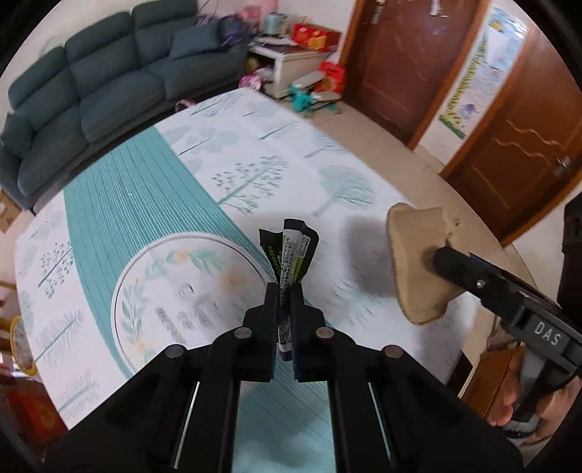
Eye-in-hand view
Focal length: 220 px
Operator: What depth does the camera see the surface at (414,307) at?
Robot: approximately 0.159 metres
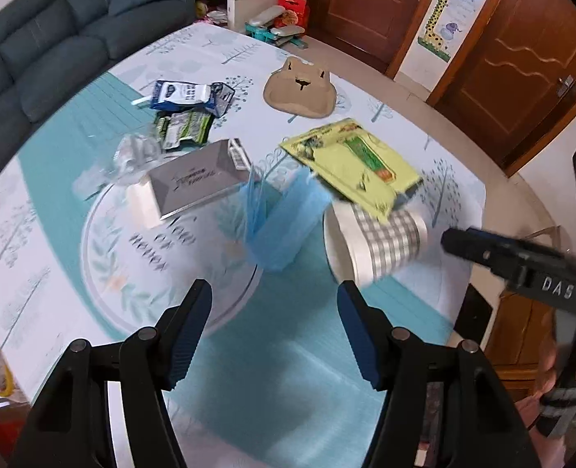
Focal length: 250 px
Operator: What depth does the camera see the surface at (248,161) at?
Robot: approximately 0.293 metres
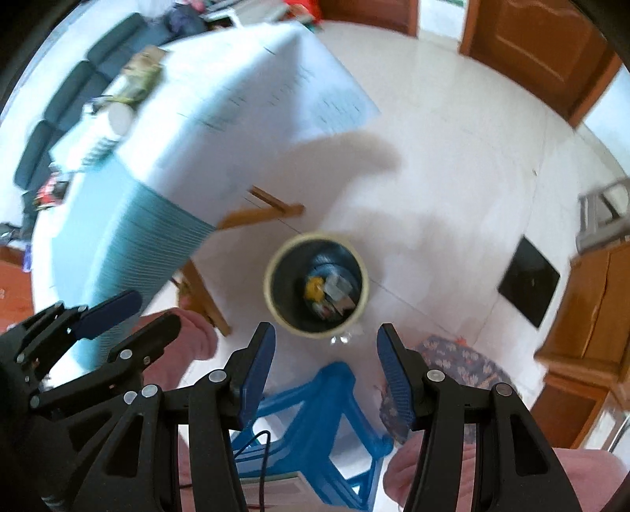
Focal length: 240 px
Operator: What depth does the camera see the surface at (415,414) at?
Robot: approximately 0.064 metres
